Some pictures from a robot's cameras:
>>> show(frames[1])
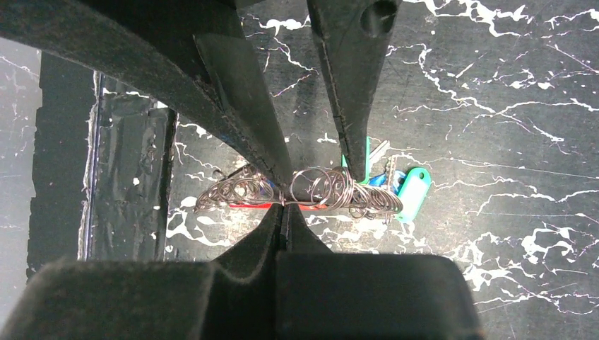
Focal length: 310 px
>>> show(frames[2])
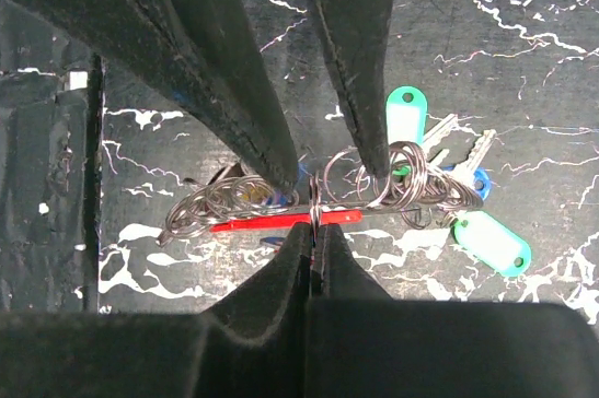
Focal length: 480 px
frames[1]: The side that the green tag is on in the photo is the right.
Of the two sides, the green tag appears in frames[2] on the right.
